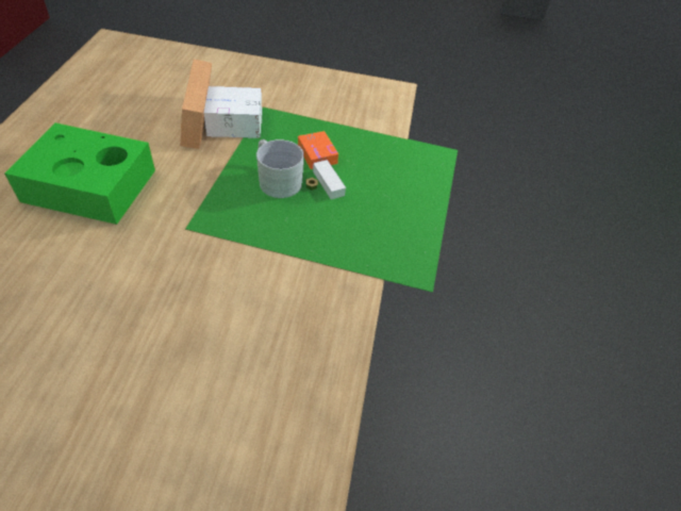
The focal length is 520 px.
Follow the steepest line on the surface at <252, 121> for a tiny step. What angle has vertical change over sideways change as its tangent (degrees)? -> 90°
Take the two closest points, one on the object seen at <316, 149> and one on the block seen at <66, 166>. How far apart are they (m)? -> 0.259 metres
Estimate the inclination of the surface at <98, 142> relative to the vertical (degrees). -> 89°
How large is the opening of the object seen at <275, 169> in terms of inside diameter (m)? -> 0.074 metres
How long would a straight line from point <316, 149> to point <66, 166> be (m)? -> 0.411 metres
